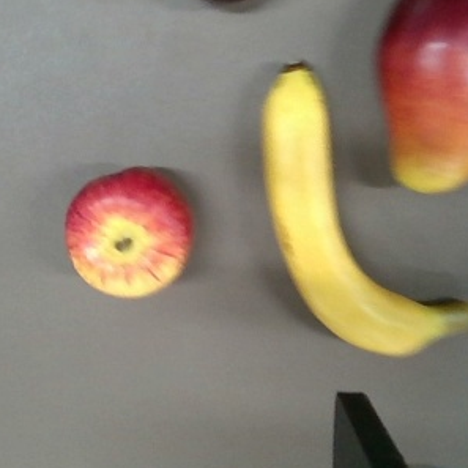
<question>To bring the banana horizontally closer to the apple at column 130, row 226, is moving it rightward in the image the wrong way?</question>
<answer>Yes</answer>
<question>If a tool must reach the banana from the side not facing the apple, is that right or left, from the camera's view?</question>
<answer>Right</answer>
